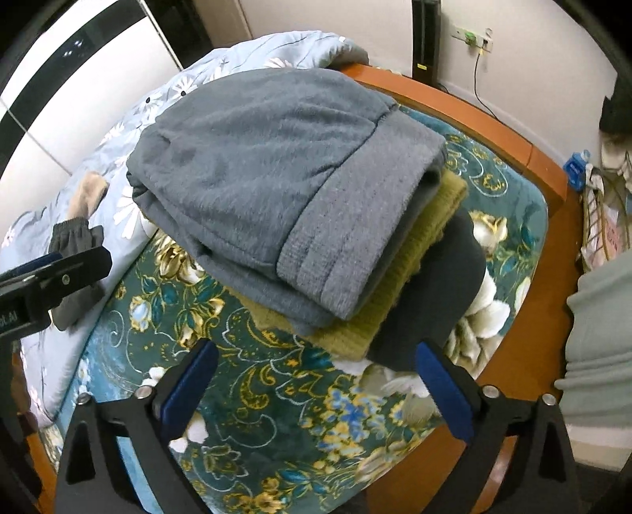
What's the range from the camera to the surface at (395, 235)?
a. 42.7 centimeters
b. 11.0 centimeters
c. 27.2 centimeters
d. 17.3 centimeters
b.
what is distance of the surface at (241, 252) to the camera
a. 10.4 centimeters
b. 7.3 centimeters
a.
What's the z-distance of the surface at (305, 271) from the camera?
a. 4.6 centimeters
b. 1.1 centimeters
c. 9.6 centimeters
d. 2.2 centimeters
c.
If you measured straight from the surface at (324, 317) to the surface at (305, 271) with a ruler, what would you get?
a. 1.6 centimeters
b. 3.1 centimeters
b.
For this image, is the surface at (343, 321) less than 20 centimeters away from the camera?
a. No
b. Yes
b.
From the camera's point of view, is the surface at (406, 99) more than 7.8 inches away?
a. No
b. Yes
b.
